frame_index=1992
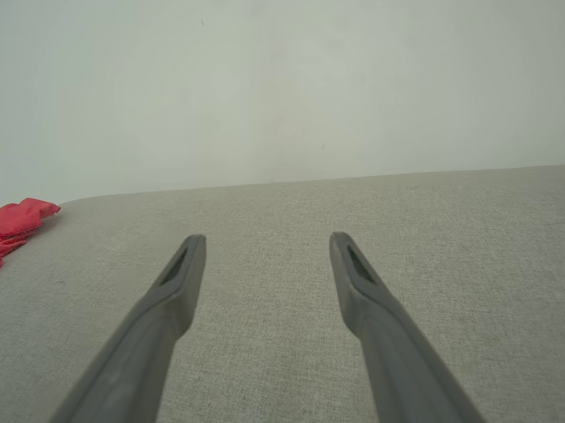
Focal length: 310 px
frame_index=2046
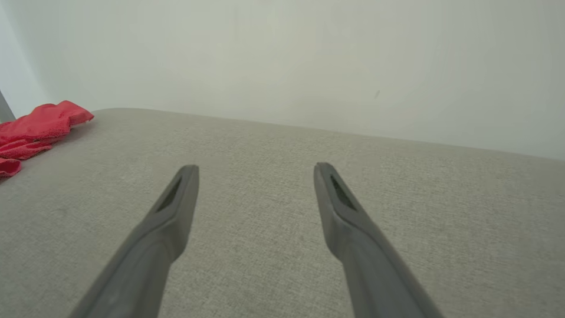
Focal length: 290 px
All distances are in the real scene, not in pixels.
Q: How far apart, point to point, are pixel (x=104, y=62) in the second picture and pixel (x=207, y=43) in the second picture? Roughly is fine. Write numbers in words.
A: thirty-seven centimetres
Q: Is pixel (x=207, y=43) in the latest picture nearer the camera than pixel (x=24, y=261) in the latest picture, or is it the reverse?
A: pixel (x=24, y=261) in the latest picture
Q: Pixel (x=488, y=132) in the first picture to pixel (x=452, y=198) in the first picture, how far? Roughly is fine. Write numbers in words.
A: twenty-seven centimetres
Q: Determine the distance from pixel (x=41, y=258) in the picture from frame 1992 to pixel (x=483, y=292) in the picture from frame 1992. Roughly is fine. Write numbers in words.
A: forty-eight centimetres
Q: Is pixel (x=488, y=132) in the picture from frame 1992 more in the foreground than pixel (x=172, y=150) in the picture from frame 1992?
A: yes
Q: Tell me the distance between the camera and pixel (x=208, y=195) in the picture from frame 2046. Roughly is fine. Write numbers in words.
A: twenty-six centimetres
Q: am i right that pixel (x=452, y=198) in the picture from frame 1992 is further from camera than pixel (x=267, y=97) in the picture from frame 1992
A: no
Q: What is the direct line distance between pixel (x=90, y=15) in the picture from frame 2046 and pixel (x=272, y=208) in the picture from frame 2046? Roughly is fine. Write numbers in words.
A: seventy-seven centimetres
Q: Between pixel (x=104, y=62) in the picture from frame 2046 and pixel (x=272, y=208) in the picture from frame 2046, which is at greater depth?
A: pixel (x=104, y=62) in the picture from frame 2046
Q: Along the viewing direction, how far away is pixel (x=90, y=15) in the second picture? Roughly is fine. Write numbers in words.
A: sixty-eight centimetres
